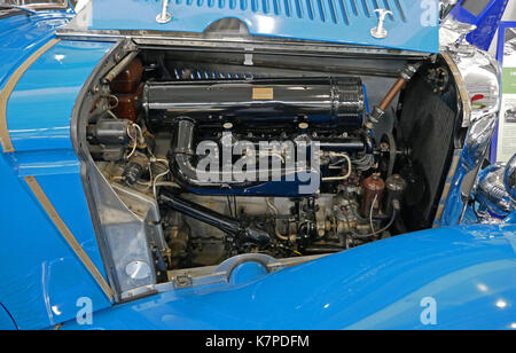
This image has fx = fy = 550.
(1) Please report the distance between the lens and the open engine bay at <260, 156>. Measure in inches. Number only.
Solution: 57.5
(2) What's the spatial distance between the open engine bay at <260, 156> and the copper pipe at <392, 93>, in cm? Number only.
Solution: 42.0
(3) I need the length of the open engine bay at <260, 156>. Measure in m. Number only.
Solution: 1.028
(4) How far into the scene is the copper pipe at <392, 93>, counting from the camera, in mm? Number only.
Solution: 1545
